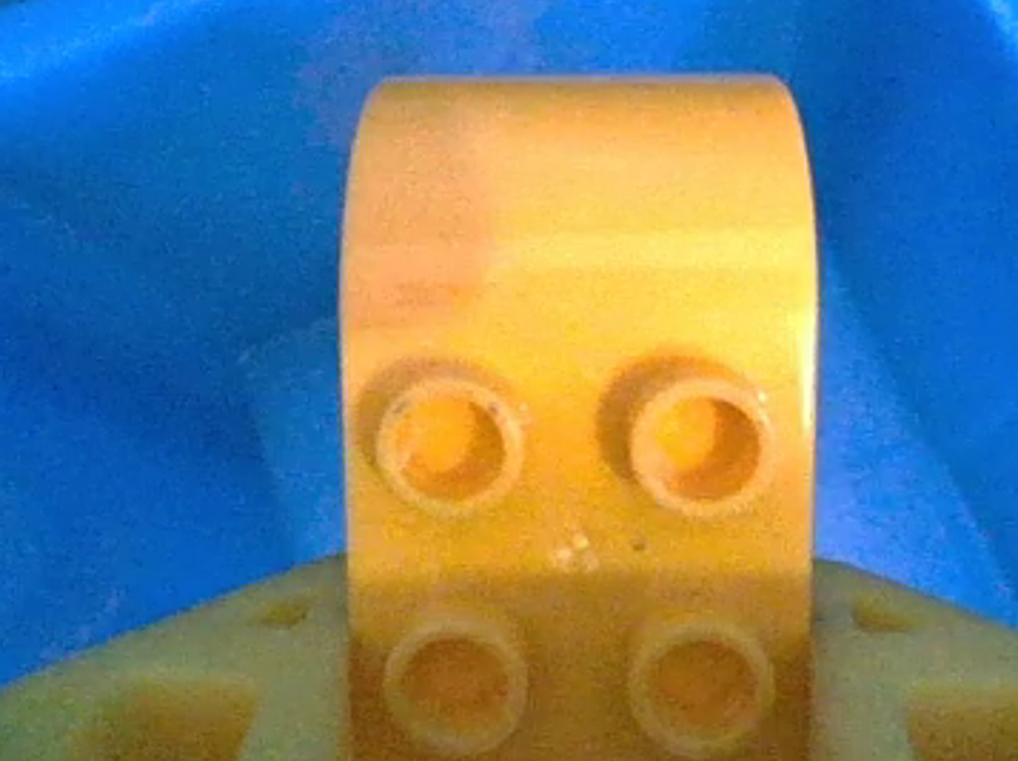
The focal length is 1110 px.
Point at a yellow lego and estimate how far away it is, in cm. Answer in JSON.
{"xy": [580, 260], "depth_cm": 7.3}
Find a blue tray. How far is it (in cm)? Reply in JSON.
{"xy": [15, 246], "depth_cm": 15.2}
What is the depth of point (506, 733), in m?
0.073
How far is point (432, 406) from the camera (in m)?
0.073
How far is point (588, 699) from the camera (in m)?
0.075
